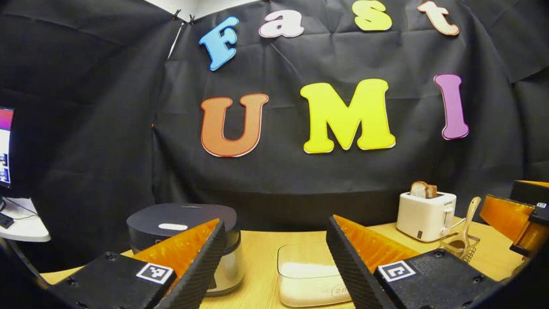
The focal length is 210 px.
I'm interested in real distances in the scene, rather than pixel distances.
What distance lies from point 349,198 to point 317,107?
15.25 inches

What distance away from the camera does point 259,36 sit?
0.839 m

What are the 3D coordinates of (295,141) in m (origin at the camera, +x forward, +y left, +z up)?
(0.740, -0.076, 0.054)

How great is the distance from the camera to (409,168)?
23.56 inches

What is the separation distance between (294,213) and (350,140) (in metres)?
0.360

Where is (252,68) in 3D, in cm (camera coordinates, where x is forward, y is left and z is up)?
(83.8, 10.3, 43.2)

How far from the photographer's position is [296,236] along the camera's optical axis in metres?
0.677

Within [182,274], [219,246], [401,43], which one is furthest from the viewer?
[401,43]

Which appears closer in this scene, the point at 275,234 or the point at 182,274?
the point at 182,274

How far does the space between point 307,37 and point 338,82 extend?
0.969 feet

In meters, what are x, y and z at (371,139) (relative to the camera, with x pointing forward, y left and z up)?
(0.645, -0.331, 0.051)

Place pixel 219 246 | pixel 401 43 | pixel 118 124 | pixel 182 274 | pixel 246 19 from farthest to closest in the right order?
pixel 246 19 > pixel 118 124 > pixel 401 43 > pixel 219 246 > pixel 182 274

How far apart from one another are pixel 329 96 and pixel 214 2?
1869 mm

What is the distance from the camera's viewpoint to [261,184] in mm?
757

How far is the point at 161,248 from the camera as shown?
0.095 m

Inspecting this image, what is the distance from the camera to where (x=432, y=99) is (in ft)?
1.845

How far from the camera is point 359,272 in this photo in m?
0.078

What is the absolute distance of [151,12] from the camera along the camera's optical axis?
75.8 centimetres

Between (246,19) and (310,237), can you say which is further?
(246,19)

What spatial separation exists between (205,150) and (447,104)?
38.85 inches

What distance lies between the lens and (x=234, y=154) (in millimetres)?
799

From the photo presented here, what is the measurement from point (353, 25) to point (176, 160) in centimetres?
104.9

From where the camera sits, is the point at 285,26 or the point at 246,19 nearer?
the point at 285,26
